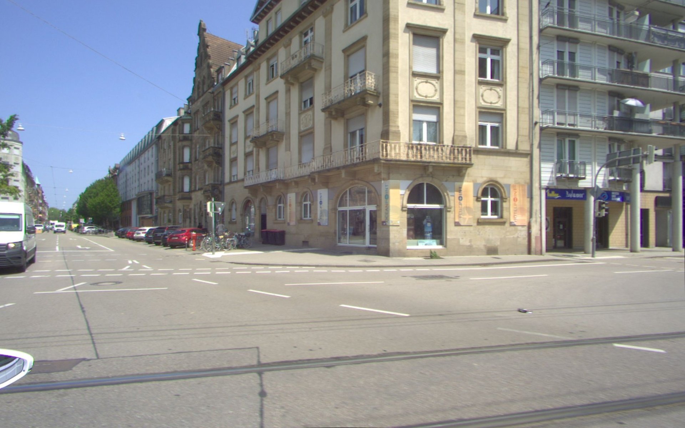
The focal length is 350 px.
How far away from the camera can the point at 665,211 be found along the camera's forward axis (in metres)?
28.4

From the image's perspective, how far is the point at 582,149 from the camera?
21073 millimetres

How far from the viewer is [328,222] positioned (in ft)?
71.4

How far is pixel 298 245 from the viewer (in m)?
23.8

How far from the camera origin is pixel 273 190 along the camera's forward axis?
27.5m

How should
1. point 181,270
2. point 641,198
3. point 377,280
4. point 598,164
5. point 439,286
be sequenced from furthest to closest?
1. point 641,198
2. point 598,164
3. point 181,270
4. point 377,280
5. point 439,286

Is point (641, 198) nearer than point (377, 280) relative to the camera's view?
No

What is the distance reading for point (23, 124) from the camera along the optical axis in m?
27.5

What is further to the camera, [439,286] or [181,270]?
[181,270]

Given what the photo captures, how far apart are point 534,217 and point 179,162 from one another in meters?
45.9

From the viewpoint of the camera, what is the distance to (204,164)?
4074cm

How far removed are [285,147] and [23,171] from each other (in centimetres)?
8153

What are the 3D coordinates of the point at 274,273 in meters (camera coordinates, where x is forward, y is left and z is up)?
(12.26, 2.38, -1.78)

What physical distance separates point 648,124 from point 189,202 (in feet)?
148

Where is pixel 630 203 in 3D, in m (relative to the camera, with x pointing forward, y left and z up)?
(25.63, -21.04, 1.18)

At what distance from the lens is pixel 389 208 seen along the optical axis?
17723 mm

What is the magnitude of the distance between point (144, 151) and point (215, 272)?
227 ft

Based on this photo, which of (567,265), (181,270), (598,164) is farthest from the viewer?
(598,164)

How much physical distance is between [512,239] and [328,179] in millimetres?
11068

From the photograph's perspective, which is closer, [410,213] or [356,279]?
[356,279]

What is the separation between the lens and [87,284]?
929cm

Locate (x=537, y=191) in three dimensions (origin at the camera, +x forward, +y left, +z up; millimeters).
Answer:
(19897, -11024, 1590)

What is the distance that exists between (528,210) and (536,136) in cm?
410
